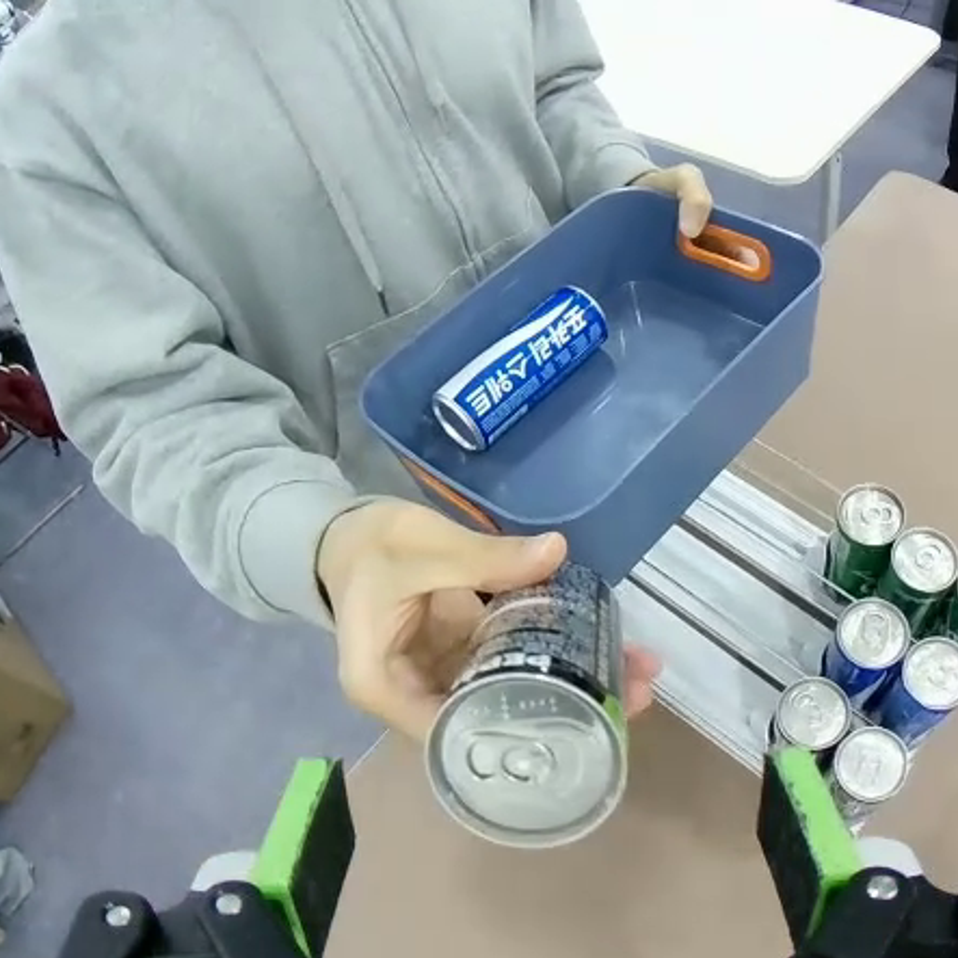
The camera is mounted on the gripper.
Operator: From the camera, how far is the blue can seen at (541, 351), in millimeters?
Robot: 532 millimeters
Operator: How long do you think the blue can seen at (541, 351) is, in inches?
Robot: 5.6 inches
